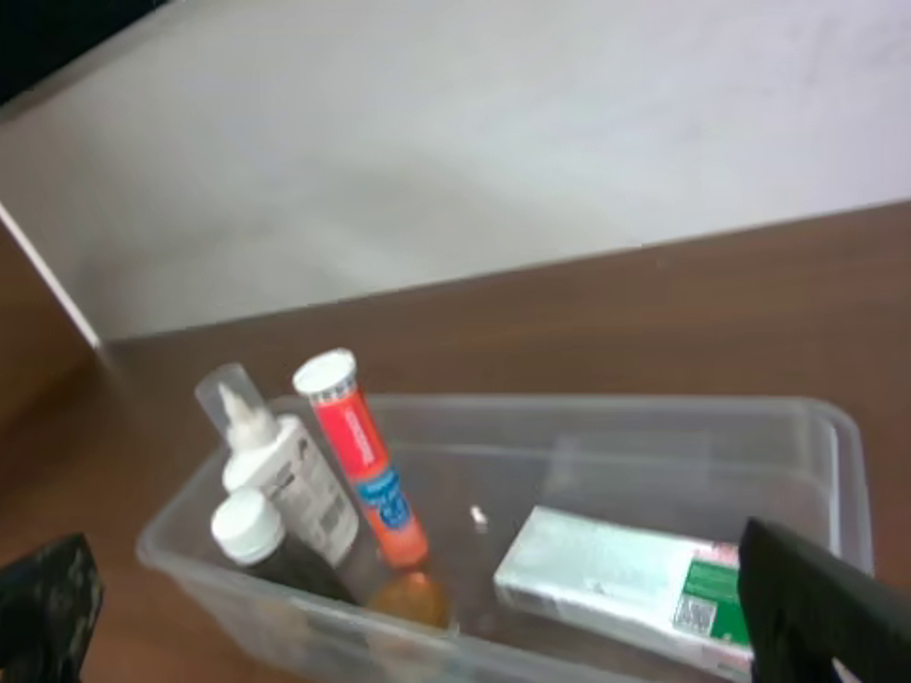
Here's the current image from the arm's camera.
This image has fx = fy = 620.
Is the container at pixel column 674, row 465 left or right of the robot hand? right
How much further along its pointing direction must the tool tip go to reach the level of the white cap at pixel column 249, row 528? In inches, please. 5.8
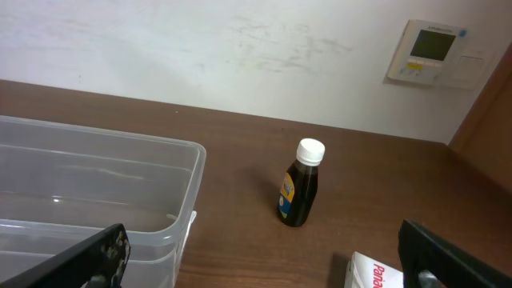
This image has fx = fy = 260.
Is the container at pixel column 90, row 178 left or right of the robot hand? left
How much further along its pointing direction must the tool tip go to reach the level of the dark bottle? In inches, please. 7.4
